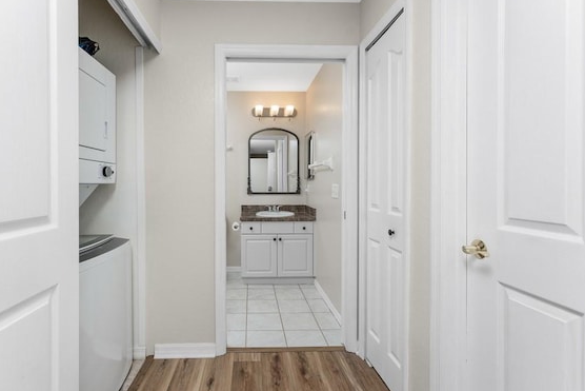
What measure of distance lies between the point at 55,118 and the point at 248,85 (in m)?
3.83

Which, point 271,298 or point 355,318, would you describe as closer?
point 355,318

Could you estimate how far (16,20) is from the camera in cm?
84

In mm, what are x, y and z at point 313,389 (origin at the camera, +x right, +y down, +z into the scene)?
(115, 1108, 2103)

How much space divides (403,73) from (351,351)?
1858mm

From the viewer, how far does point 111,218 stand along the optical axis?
2396 millimetres

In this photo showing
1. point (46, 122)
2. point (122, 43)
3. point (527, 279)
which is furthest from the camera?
point (122, 43)

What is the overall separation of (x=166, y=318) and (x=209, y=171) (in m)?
1.05

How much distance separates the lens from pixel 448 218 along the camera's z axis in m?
1.46

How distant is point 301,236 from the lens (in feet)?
14.0

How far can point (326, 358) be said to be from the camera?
2476 mm

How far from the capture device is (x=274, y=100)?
4886 mm

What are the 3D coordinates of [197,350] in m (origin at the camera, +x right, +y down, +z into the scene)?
(-0.65, 1.05, 2.47)

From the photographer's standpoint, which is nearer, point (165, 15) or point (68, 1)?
point (68, 1)

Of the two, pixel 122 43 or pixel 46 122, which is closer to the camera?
pixel 46 122

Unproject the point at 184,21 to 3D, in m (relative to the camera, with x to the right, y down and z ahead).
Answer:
(-0.74, -1.18, 2.42)

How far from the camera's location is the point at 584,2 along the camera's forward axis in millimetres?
946

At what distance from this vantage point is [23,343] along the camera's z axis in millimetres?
894

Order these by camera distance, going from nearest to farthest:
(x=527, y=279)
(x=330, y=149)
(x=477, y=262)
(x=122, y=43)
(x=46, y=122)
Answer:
(x=46, y=122), (x=527, y=279), (x=477, y=262), (x=122, y=43), (x=330, y=149)

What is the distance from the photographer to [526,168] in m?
1.14

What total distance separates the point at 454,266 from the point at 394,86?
1.03m

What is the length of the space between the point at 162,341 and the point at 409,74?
226 centimetres

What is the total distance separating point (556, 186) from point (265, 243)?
3.42 metres
